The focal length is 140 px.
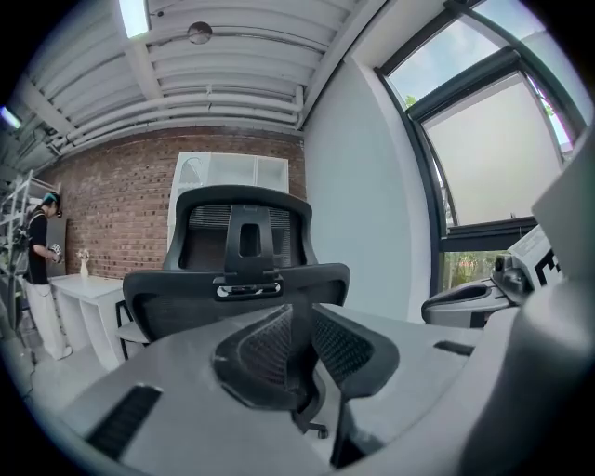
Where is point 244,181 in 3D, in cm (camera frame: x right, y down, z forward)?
(-53.0, -53.3, 126.5)

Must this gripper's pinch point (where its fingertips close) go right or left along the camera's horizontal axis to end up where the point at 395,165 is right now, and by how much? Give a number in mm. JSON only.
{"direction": "right", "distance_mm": 457}

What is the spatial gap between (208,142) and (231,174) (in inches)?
23.27

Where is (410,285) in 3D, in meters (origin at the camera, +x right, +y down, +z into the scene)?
(0.485, 0.215, 0.497)

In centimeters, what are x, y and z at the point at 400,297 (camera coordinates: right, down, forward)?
(47.1, 28.6, 53.9)

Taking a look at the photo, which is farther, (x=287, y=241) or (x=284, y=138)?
(x=284, y=138)

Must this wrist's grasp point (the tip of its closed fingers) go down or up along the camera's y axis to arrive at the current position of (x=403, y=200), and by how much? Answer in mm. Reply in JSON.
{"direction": "up", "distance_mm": 216}

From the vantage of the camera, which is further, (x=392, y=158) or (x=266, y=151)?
(x=266, y=151)

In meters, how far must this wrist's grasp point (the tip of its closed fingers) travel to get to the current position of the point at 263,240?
0.112

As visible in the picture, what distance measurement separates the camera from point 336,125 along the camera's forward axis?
974 millimetres

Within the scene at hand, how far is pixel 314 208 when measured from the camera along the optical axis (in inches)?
55.28

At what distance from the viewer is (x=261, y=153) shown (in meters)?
1.464

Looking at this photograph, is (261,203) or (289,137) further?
(289,137)

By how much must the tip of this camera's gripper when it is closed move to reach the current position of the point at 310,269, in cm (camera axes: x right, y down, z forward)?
(1.6, 1.0, 15.5)

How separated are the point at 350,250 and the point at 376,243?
225 millimetres

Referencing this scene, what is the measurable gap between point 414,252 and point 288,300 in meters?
0.589

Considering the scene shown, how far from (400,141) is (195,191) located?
917mm

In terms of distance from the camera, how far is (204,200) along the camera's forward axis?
0.210m

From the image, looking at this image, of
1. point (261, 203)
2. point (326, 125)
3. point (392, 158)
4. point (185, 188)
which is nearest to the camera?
point (261, 203)

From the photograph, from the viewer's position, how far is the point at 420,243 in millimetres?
539

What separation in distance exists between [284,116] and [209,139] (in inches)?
35.36

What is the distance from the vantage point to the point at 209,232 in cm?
24.3

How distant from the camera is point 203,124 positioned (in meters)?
1.212

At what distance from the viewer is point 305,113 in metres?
1.410

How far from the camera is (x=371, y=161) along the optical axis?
2.276 feet

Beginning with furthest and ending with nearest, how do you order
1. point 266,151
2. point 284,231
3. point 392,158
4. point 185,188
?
1. point 266,151
2. point 185,188
3. point 392,158
4. point 284,231

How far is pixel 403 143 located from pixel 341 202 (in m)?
0.546
